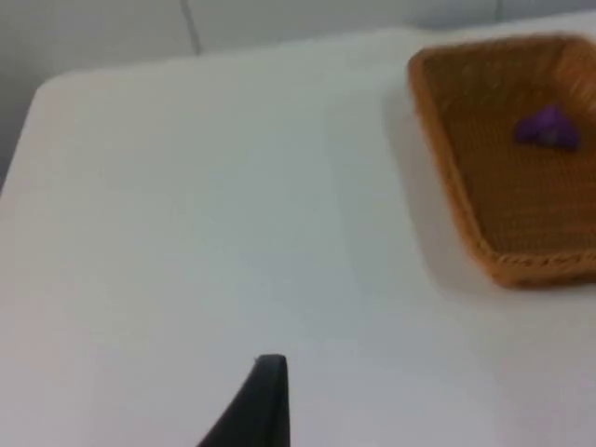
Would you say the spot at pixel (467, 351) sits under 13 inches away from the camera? nope
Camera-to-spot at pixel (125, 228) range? about 22.0 inches
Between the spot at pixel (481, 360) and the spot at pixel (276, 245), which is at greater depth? the spot at pixel (276, 245)
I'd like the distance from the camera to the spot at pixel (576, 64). about 23.8 inches
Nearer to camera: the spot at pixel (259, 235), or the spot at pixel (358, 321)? the spot at pixel (358, 321)
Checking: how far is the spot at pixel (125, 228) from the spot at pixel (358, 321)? about 9.8 inches
